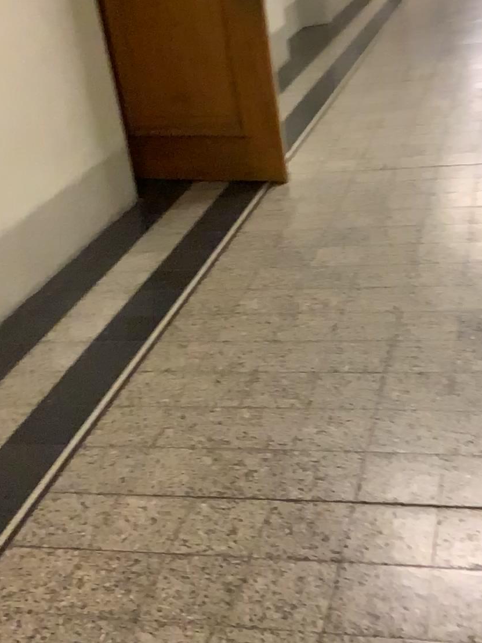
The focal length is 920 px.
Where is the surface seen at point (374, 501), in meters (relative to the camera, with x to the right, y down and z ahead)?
(0.32, 0.43, 2.22)

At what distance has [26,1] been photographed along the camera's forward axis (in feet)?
12.1

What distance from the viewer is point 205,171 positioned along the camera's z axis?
475 centimetres

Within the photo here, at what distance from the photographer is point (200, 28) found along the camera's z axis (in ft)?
14.3

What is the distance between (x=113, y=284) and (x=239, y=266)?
1.64 feet

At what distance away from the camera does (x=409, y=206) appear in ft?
13.1

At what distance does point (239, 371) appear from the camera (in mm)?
2889

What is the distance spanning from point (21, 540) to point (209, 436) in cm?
56

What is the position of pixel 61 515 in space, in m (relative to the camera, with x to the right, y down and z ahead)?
(-0.44, 0.47, 2.37)

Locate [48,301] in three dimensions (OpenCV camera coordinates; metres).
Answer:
(-0.74, -0.08, 3.62)

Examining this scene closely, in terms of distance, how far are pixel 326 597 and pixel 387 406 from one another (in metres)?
0.75

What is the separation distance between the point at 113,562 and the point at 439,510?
753 millimetres

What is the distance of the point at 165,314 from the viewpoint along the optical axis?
131 inches

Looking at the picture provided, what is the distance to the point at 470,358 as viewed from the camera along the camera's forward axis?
275 cm

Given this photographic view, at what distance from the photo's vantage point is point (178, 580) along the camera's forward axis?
2.09 meters

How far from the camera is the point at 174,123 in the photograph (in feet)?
15.4
